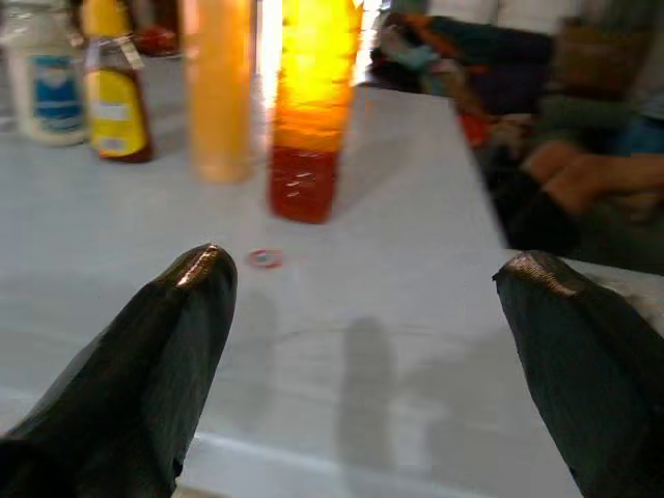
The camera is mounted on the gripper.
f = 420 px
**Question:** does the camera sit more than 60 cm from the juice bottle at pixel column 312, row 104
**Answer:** No

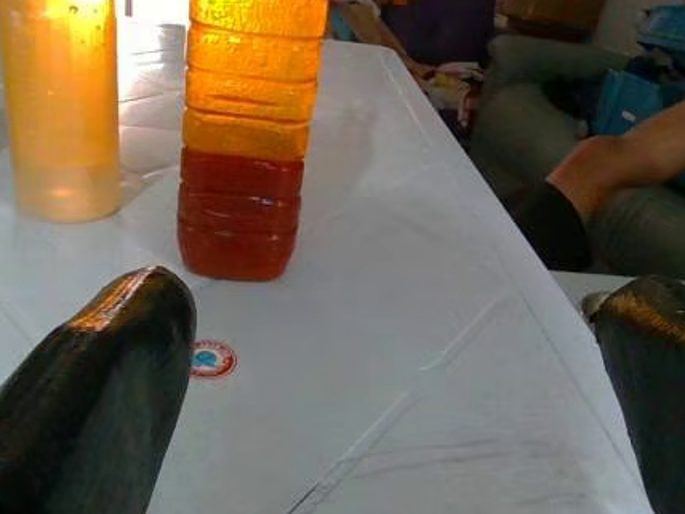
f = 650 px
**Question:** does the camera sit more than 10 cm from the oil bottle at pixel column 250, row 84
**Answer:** Yes

